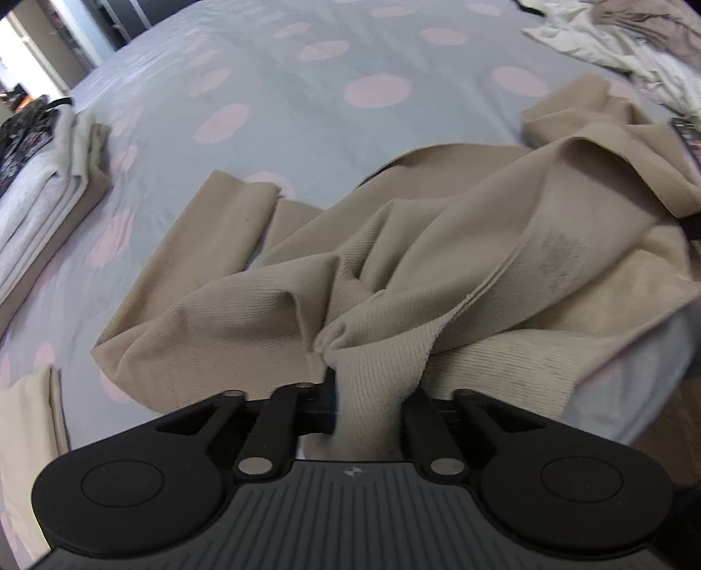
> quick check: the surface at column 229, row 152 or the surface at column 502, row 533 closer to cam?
surface at column 502, row 533
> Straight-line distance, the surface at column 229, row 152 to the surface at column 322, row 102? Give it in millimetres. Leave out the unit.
109
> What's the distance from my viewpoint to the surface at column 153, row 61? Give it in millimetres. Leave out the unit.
534
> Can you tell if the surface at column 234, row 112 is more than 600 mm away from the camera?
no
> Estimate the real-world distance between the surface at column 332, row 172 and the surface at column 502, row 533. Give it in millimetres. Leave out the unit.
259
